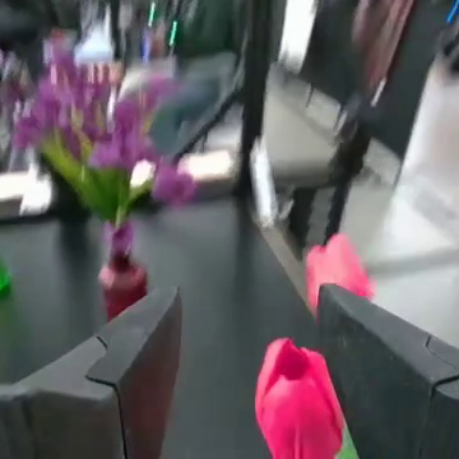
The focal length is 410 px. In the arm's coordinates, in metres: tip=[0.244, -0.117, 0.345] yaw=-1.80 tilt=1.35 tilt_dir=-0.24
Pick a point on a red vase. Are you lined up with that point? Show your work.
Red vase: pixel (121, 276)
Going straight down, the gripper lands: below the image
Gap right in the image ≈ -0.122 m
Gap up in the image ≈ 0.316 m
Image right, in the arm's axes = (cos(yaw), sin(yaw)) = (cos(-1.80), sin(-1.80)) = (-0.227, -0.974)
Image up, in the arm's axes = (-sin(yaw), cos(yaw)) = (0.974, -0.227)
Move = gap right · image right + gap up · image up = -0.122 · (-0.227, -0.974) + 0.316 · (0.974, -0.227) = (0.335, 0.047) m
Goal = tip + move = (0.244, -0.117) + (0.335, 0.047) = (0.579, -0.070) m
Distance to move = √(0.335² + 0.047²) = 0.338 m
Lined up (within 0.02 m)? 0.338 ≥ 0.02, so no
